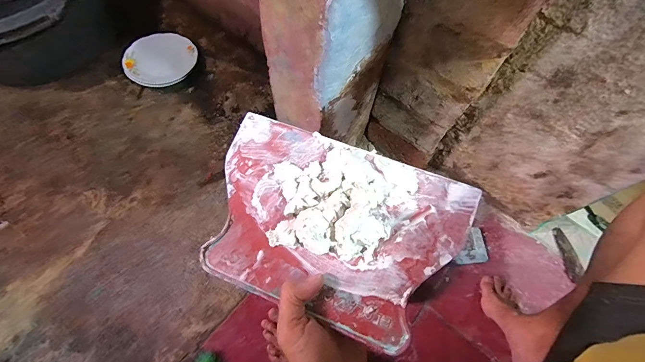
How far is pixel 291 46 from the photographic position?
46.8 cm

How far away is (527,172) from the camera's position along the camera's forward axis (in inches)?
25.56

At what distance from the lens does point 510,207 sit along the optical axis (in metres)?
0.76

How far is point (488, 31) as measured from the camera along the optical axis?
0.45 m

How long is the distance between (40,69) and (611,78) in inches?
55.77

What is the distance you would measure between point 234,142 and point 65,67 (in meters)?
1.10

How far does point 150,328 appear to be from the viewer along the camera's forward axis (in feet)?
2.12

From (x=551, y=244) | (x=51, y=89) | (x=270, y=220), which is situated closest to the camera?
(x=270, y=220)

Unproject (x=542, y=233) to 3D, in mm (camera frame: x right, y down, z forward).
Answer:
(544, 129, 787)

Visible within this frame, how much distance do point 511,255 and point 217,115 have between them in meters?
0.86

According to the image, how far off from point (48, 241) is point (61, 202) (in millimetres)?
103

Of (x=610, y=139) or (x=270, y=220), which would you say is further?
(x=610, y=139)

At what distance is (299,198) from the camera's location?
0.27 meters

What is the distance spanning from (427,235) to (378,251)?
0.04 meters

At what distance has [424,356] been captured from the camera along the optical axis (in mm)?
633

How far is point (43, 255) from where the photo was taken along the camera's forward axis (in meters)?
0.75

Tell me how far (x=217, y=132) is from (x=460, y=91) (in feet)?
2.14

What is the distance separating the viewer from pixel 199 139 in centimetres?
89.8

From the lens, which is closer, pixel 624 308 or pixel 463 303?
pixel 624 308

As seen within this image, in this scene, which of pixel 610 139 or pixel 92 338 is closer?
pixel 610 139

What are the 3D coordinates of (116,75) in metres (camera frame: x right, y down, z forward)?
(-0.663, -0.340, 1.025)

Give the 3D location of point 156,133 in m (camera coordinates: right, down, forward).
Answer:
(-0.464, -0.134, 0.893)

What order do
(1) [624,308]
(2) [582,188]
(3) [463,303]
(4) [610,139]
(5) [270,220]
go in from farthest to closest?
(3) [463,303] > (2) [582,188] > (4) [610,139] > (1) [624,308] > (5) [270,220]
